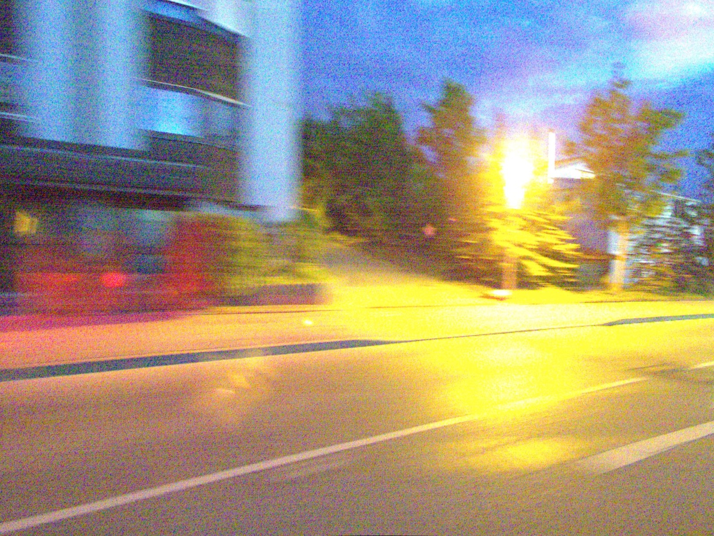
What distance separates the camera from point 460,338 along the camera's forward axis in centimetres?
877

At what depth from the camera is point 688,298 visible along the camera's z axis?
17688mm

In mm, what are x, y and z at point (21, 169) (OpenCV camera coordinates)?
(-6479, -1822, 8983)

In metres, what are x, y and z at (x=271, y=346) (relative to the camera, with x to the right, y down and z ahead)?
(-1.36, 1.21, 7.14)

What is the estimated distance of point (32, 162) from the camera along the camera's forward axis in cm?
935

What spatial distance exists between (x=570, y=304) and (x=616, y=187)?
5.88 metres

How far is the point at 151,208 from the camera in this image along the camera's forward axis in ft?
37.2

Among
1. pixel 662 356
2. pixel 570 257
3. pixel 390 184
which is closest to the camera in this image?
pixel 662 356

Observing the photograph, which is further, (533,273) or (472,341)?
(533,273)

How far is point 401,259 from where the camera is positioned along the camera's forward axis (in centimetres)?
1986

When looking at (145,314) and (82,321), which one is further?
(145,314)

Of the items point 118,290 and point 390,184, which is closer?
point 118,290

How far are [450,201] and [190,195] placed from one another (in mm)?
10682

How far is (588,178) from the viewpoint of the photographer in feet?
61.6

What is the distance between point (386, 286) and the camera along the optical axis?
14.3 m

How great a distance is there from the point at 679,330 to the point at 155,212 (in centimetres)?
1348

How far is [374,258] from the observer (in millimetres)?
21077

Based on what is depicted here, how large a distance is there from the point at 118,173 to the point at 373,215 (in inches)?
616

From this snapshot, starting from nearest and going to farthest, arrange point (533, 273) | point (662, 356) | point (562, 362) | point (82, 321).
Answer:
point (562, 362) < point (662, 356) < point (82, 321) < point (533, 273)

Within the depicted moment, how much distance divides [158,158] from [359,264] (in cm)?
962

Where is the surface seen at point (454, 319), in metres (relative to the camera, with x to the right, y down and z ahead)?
(2.40, 1.21, 10.63)

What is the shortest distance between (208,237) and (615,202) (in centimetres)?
1507

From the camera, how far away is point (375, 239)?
75.1 feet
